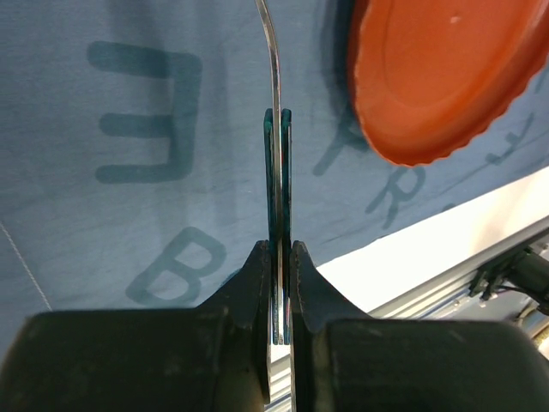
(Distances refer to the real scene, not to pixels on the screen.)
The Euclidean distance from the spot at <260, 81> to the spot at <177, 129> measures 44 millimeters.
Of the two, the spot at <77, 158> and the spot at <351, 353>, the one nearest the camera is the spot at <351, 353>.
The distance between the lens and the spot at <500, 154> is 318 millimeters.
